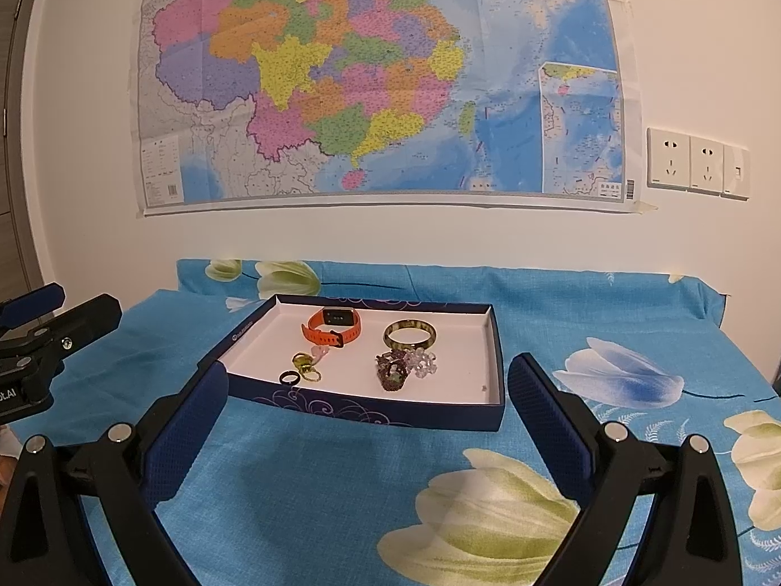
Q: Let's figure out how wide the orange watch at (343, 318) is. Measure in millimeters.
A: Roughly 74 millimeters
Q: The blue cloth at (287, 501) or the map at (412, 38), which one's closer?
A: The blue cloth
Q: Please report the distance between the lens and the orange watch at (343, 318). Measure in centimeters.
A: Roughly 43.9 centimeters
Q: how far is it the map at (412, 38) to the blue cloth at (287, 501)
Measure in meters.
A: Roughly 0.546 meters
